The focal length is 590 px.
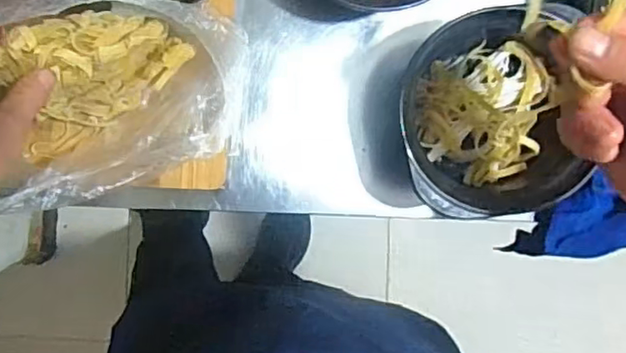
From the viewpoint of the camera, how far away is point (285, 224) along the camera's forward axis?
133.5 centimetres

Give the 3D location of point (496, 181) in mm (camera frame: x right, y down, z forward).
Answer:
(162, 2, 588)

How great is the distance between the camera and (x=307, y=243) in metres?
1.351

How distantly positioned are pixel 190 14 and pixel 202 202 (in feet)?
0.665

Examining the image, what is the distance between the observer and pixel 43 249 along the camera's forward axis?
4.100ft

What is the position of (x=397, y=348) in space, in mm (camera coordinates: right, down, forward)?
(68, 150, 560)

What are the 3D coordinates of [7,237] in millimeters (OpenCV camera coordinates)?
(-640, 130, 1145)

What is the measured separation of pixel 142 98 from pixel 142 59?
6.1cm

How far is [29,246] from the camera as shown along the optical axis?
122.2 centimetres

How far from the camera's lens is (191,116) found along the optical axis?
1.641 ft

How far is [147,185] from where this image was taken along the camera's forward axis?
1.783 ft

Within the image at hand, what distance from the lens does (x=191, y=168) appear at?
55.4 centimetres

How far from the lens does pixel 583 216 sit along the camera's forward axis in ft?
1.913

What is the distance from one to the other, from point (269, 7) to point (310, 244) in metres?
0.858

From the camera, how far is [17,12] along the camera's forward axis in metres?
0.370
